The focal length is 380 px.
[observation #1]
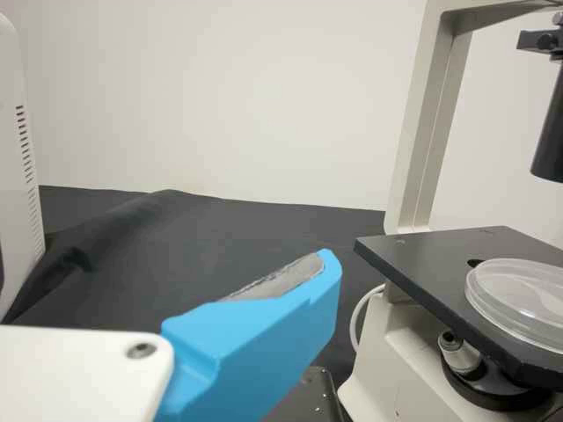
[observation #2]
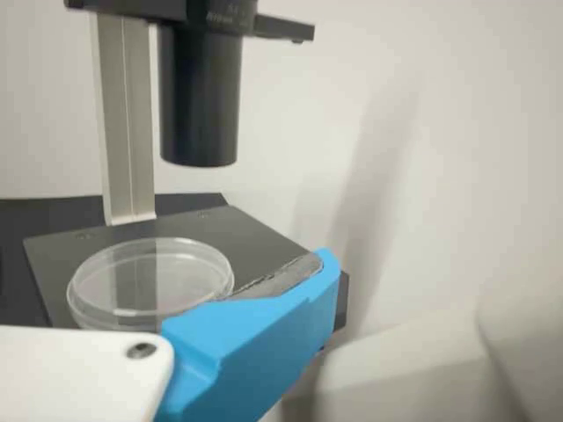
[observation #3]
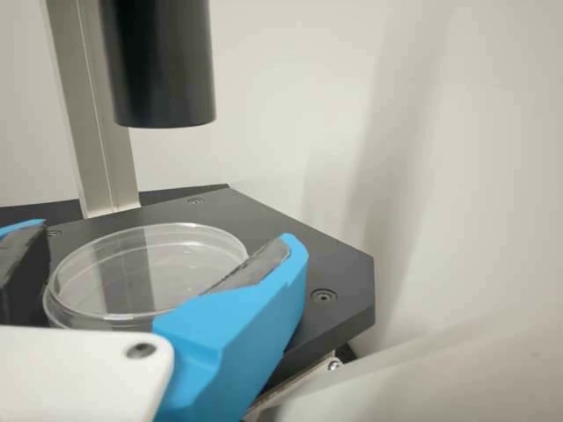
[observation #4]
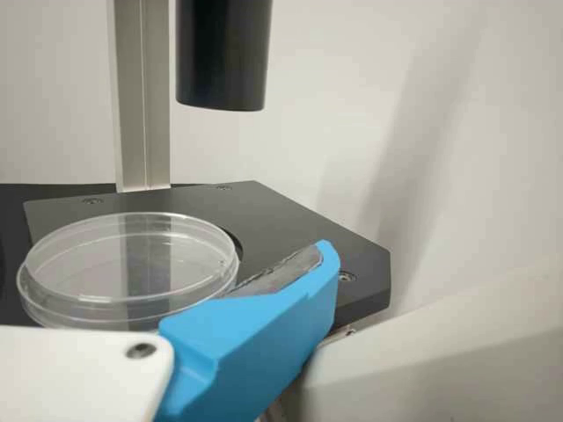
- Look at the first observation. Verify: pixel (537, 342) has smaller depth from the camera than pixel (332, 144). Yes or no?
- Yes.
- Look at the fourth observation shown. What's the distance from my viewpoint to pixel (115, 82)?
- Around 283 mm.
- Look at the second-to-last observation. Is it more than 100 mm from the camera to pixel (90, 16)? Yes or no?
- Yes.
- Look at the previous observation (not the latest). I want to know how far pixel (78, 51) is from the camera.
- Around 256 mm.
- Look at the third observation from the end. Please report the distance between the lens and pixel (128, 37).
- Around 306 mm.
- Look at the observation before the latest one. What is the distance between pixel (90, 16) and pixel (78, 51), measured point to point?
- Around 24 mm.
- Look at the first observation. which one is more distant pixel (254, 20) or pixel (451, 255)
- Pixel (254, 20).
